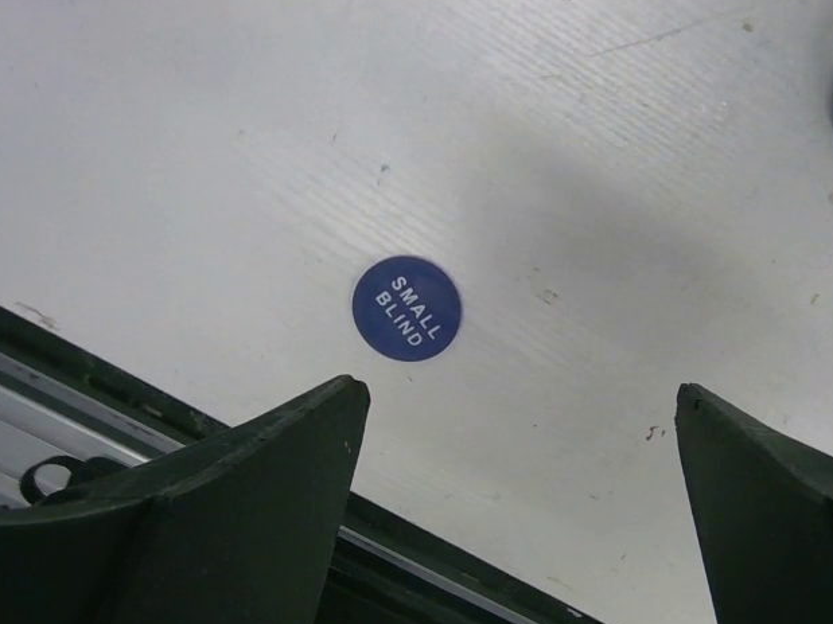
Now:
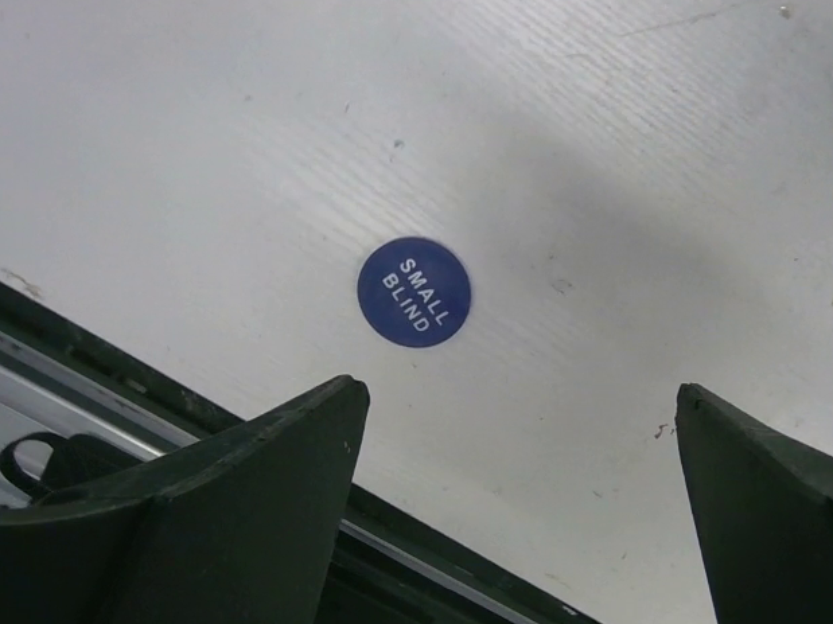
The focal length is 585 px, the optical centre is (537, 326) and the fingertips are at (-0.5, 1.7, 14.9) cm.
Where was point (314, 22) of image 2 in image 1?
[300, 55]
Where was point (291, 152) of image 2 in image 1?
[283, 180]
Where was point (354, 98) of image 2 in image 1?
[342, 127]
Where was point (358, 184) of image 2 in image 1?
[349, 208]
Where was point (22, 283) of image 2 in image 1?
[37, 315]
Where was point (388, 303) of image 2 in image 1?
[382, 320]
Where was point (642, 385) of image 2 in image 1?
[631, 388]
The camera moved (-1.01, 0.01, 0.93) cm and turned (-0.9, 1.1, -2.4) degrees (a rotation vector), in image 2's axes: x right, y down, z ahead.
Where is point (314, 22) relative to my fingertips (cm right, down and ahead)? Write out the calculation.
Same point in image 1: (300, 55)
Lens distortion: small
With the camera's turn undone = (300, 55) rotated by (0.9, -1.1, 2.4) degrees = (297, 31)
Shift in x = 297 - 314 = -17 px
Pixels from centre = 297 - 537 = -240 px
Depth = (focal length × move right - pixels from centre × move ahead) / shift = (585 × (-1.01) - (-240) × 0.93) / (-17) = (-590.85 - (-223.2)) / (-17) = -367.65 / (-17) = 21.6 cm
Right of the camera ≈ -8.4 cm
Down from the camera ≈ -11.4 cm
Offset = (right, down, depth) - fingertips = (-8.4, -11.4, 21.6) - (-0.5, 1.7, 14.9) = (-7.9, -13.1, 6.7) cm
Would closing now pinch that exact spot? no
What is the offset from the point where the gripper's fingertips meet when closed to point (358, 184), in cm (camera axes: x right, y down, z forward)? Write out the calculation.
Same point in image 1: (349, 208)
Lens distortion: small
With the camera's turn undone = (349, 208) rotated by (0.9, -1.1, 2.4) degrees = (341, 190)
Shift in x = 341 - 358 = -17 px
Pixels from centre = 341 - 537 = -196 px
Depth = (focal length × move right - pixels from centre × move ahead) / shift = (585 × (-1.01) - (-196) × 0.93) / (-17) = (-590.85 - (-182.28)) / (-17) = -408.57 / (-17) = 24.0 cm
Right of the camera = (x - centre x) × depth / focal length = (358 - 537) × 24.0 / 585 = -7.3 cm
Down from the camera = (y - centre y) × depth / focal length = (184 - 326) × 24.0 / 585 = -5.8 cm
Offset = (right, down, depth) - fingertips = (-7.3, -5.8, 24.0) - (-0.5, 1.7, 14.9) = (-6.8, -7.5, 9.1) cm
Would closing now pinch that exact spot? no
